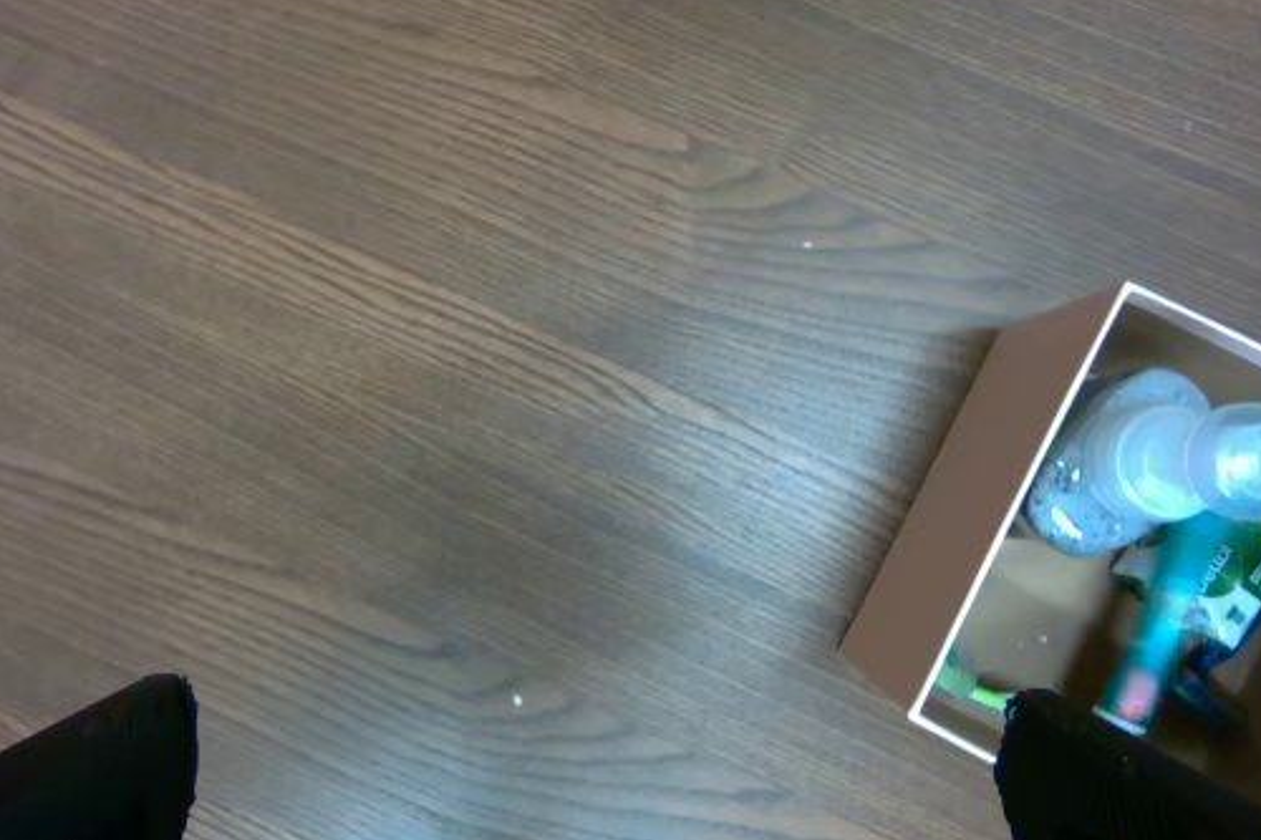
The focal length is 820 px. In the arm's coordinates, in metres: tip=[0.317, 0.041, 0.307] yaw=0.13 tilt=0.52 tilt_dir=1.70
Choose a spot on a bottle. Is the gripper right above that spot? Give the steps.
Bottle: at (1161, 460)
Going straight down, the gripper lands at: (603, 536)
Error right in the image ≈ 0.185 m
Error up in the image ≈ 0.036 m
Image right, in the arm's axes = (cos(yaw), sin(yaw)) = (cos(0.13), sin(0.13)) = (0.992, 0.130)
Image up, in the arm's axes = (-sin(yaw), cos(yaw)) = (-0.130, 0.992)
Move = error right × image right + error up × image up = 0.185 × (0.992, 0.130) + 0.036 × (-0.130, 0.992) = (0.179, 0.060) m
New position = tip + move = (0.317, 0.041) + (0.179, 0.060) = (0.496, 0.101) m
Length of the move = √(0.179² + 0.060²) = 0.189 m
Lined up (within 0.02 m)? 0.189 ≥ 0.02, so no
